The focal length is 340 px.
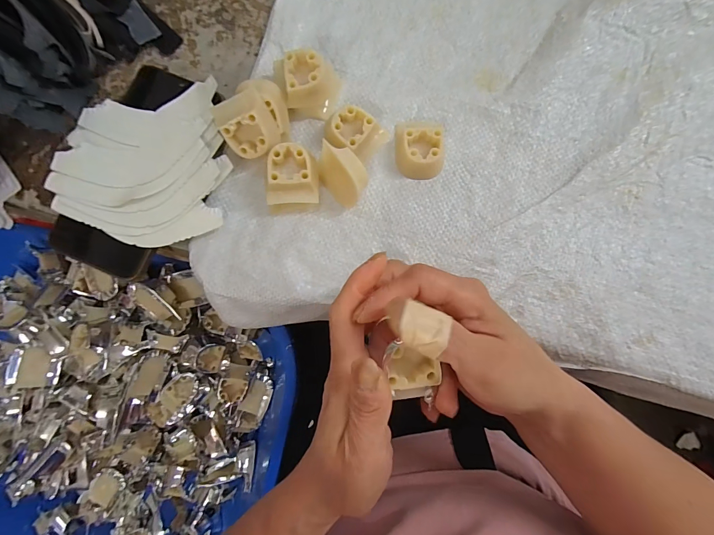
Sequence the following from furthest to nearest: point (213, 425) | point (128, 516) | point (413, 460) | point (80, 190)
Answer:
point (128, 516) → point (213, 425) → point (413, 460) → point (80, 190)

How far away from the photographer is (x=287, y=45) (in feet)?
0.925

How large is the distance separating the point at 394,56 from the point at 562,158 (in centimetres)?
16.1

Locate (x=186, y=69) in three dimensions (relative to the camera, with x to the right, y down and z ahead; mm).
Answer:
(-143, -167, 286)

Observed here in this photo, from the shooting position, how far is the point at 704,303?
0.844ft

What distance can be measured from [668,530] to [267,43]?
0.425 meters

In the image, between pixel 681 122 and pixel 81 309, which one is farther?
pixel 81 309

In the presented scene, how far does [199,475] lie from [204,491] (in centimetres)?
4.4

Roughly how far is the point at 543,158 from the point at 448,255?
0.114m

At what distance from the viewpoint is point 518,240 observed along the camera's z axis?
0.262 meters

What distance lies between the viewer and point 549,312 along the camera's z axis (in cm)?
25.9

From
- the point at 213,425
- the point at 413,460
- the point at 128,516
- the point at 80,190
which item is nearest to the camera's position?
the point at 80,190

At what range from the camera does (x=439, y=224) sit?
26.6 cm

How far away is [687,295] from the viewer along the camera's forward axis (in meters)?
0.259

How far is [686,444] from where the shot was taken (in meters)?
0.912

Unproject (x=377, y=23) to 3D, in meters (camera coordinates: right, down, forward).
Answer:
(0.017, -0.206, 0.286)

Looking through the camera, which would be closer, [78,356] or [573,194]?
[573,194]

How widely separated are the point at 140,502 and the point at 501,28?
0.703m

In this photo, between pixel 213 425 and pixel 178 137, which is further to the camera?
pixel 213 425

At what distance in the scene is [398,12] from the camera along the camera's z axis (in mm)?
286

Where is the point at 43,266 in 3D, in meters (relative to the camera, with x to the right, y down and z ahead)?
(-0.332, -0.001, 0.360)

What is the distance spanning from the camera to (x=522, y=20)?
285 mm

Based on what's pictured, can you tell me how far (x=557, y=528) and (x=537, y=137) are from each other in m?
0.293
